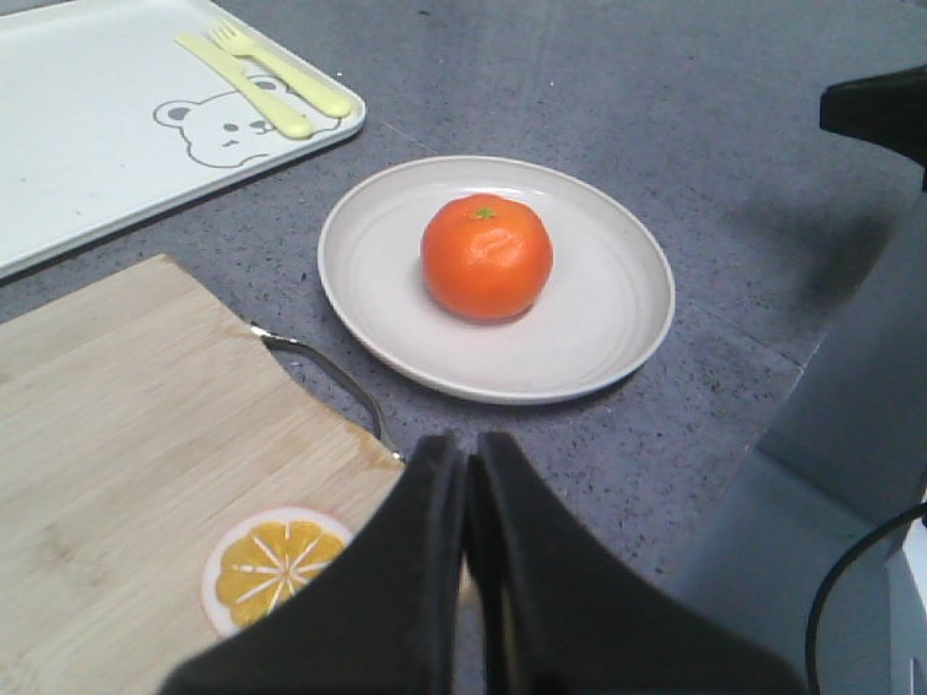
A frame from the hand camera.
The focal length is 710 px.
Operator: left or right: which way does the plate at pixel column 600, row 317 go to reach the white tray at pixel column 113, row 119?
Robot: left
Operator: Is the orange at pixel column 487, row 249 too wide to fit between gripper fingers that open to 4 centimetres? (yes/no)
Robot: yes
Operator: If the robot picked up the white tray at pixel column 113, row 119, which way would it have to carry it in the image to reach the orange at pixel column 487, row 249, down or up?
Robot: down
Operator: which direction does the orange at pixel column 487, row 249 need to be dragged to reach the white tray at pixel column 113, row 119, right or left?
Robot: left
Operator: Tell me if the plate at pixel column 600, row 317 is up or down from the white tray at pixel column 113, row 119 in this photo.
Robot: down
